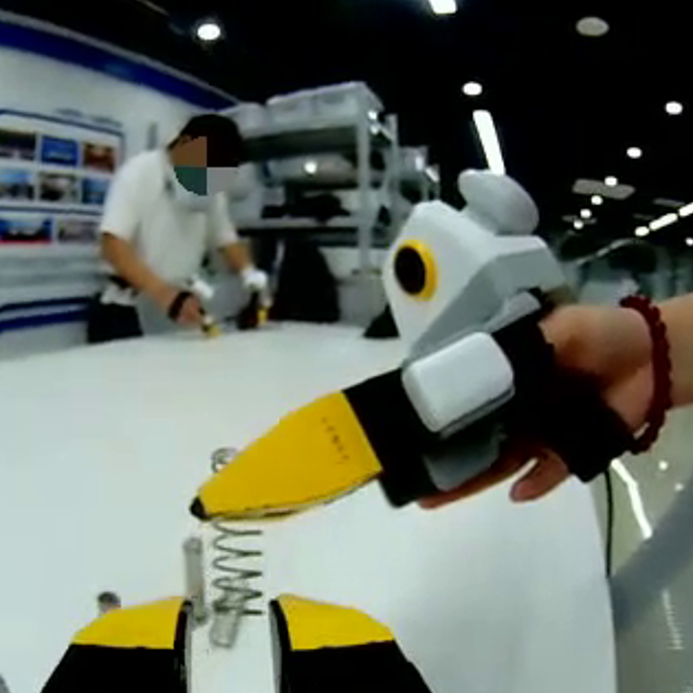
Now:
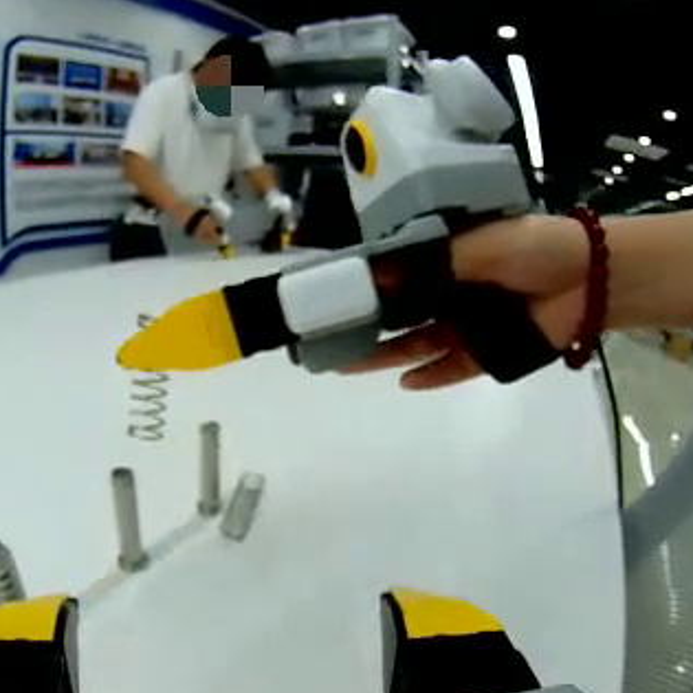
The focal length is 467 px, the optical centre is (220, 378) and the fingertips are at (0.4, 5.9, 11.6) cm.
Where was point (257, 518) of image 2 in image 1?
[245, 625]
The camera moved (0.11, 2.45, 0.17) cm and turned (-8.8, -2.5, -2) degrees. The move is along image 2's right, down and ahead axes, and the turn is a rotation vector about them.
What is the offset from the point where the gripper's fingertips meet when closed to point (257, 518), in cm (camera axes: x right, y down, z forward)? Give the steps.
In image 1: (245, 625)
Lens distortion: too large to triangulate
Depth ≈ 27.3 cm
Right of the camera ≈ 2.2 cm
Down from the camera ≈ 8.5 cm
From the fingertips = (right, down, depth) - fingertips = (2.2, 8.5, 27.3) - (0.4, 5.9, 11.6) = (1.8, 2.6, 15.7) cm
Between the fingers? no
